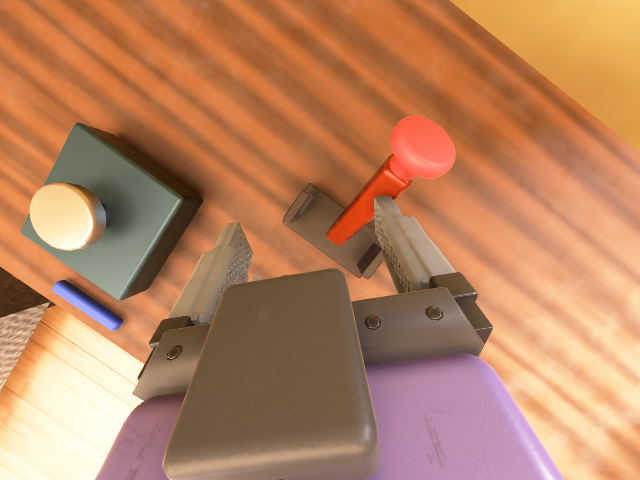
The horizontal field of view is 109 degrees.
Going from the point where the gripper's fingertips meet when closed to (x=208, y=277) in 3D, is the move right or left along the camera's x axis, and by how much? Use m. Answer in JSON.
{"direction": "left", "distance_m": 0.047}

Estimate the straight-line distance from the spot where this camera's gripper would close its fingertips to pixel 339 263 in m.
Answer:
0.132

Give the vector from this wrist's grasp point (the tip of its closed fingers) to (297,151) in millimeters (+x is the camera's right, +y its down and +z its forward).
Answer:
(-20, -98, 118)

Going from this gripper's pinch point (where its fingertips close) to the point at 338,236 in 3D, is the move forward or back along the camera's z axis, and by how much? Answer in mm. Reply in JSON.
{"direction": "forward", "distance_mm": 53}

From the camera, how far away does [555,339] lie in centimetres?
29.1

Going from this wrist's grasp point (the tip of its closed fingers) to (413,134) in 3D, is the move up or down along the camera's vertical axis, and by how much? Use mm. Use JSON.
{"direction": "up", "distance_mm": 42}

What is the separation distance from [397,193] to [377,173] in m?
0.017

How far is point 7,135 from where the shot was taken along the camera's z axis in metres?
0.291

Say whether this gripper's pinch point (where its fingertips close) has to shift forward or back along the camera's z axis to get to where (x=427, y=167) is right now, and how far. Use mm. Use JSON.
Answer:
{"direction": "back", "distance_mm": 49}

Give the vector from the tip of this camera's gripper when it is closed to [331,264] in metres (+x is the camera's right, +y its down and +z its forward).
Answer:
(0.022, 0.041, 0.134)

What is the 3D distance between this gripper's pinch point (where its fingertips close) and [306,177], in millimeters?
139

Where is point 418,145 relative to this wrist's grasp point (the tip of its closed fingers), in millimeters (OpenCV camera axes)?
(55, -36, -48)

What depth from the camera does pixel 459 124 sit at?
0.263 meters

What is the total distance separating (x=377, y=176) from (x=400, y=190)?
0.053 ft

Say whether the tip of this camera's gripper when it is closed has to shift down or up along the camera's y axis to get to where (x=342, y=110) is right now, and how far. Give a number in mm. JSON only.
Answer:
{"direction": "up", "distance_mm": 143}

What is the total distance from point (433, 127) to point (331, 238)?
12.6 centimetres

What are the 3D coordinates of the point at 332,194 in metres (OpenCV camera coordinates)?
(0.015, -0.056, 0.281)

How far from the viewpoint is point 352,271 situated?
0.918ft

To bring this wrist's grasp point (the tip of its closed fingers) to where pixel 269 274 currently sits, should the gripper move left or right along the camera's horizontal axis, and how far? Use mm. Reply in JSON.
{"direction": "left", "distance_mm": 59}

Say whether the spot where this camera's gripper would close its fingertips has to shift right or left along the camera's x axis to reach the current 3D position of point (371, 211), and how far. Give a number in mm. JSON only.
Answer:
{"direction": "right", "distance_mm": 44}
